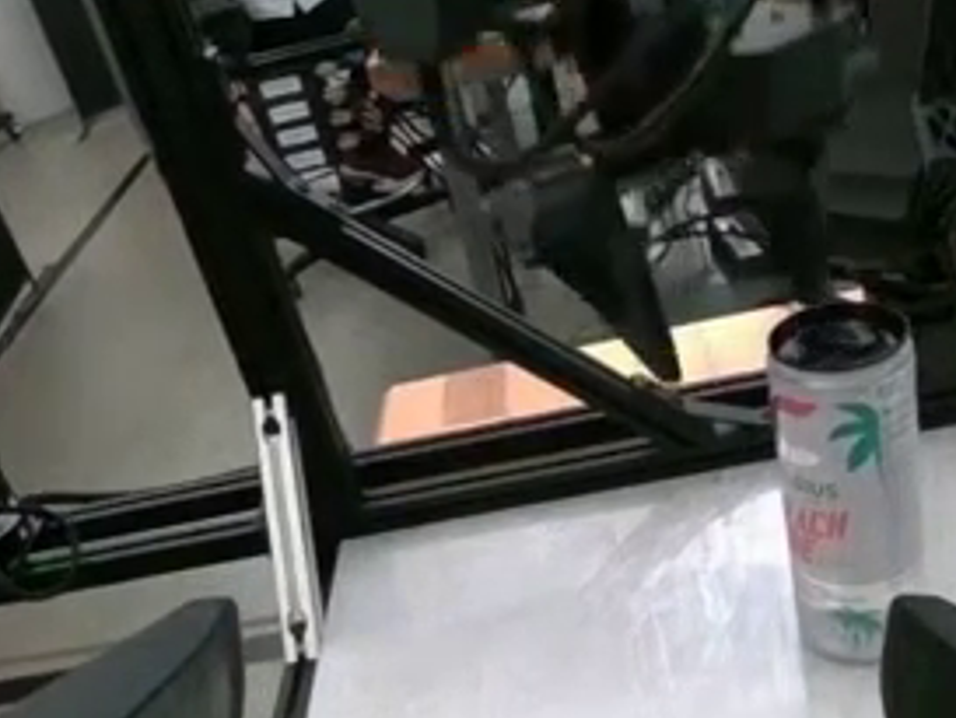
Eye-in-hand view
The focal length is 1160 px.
<question>width of the canned beverage? Use centimetres. No need to be exact. Say it as you would aloud.</question>
<answer>Six centimetres.</answer>
<question>How far does the camera sit from the canned beverage? Use centimetres. No need to be exact. Say it as you would aloud.</question>
<answer>Forty-five centimetres.</answer>
